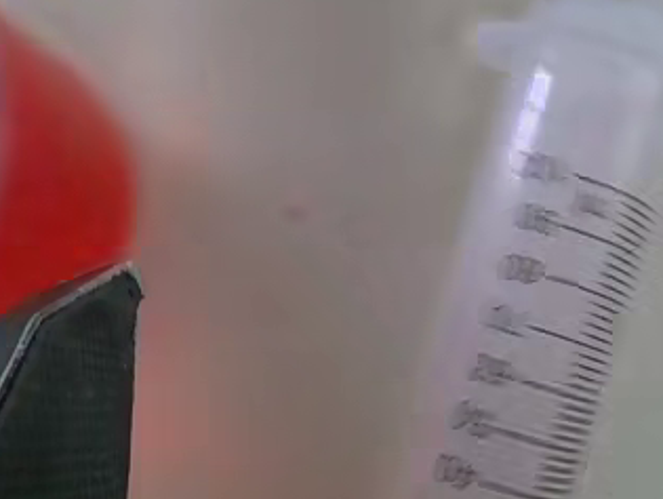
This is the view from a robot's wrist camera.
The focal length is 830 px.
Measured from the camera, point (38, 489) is 71 millimetres away.
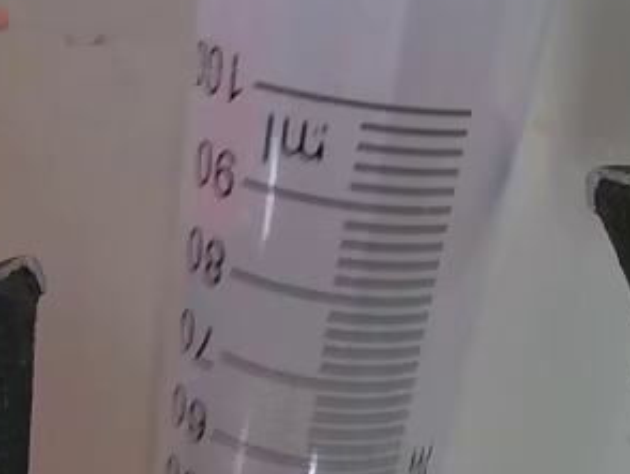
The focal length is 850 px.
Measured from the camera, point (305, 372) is 87 millimetres away.
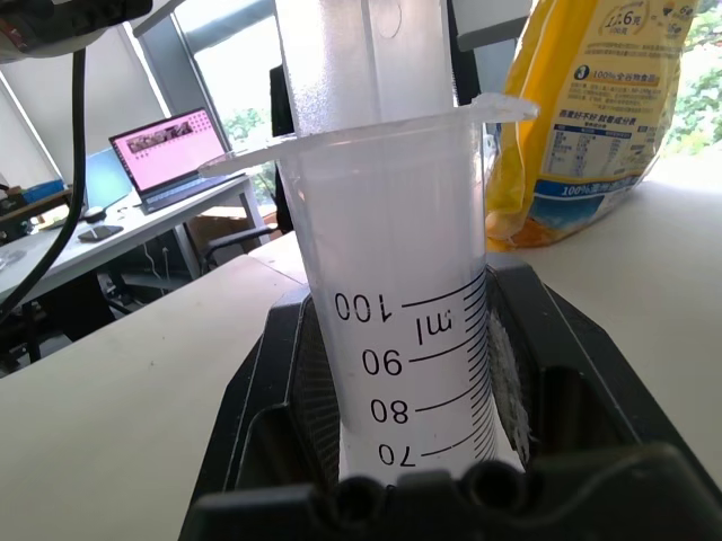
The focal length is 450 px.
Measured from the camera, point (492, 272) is 79 millimetres away.
